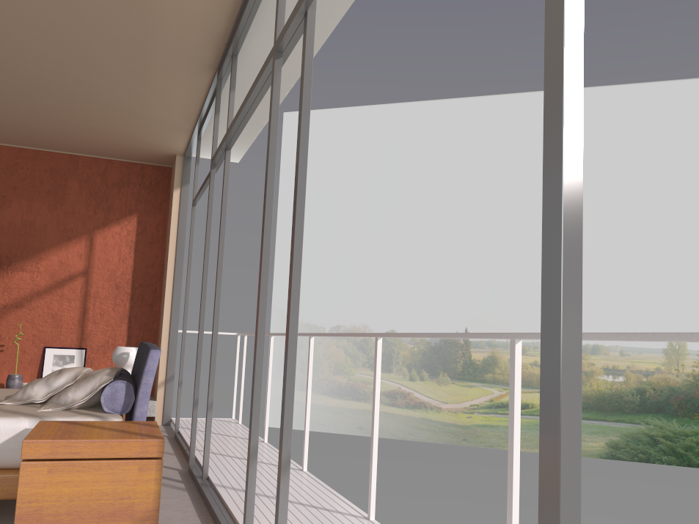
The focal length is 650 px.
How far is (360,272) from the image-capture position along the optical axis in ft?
81.4

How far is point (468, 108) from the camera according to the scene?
24.2 meters

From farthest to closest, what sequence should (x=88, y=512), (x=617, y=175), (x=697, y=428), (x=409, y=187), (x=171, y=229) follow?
(x=409, y=187)
(x=617, y=175)
(x=697, y=428)
(x=171, y=229)
(x=88, y=512)

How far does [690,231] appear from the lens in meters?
21.1

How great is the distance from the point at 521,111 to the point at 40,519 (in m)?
23.1

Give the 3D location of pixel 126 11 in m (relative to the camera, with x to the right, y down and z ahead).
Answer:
(-1.49, -1.68, 4.38)

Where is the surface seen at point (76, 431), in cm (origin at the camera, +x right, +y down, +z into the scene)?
(-124, 77, 296)

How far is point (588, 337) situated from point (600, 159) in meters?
22.2

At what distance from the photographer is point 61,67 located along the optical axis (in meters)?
5.38

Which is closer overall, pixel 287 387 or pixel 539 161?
pixel 287 387

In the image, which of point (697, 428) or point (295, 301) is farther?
point (697, 428)

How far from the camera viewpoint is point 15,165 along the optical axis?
769 cm

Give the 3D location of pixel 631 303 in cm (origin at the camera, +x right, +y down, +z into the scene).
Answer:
(934, 136, 2140)

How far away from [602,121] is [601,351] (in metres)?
7.93

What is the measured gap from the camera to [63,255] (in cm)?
777

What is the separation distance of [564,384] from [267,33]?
419cm

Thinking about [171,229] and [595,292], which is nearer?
[171,229]

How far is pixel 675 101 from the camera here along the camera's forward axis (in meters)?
21.8

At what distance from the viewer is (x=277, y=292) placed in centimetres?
2589

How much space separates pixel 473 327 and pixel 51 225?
17475 millimetres

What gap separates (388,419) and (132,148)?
18.0 meters

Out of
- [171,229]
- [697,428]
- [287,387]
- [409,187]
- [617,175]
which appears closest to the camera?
[287,387]

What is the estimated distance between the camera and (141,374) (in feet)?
12.0
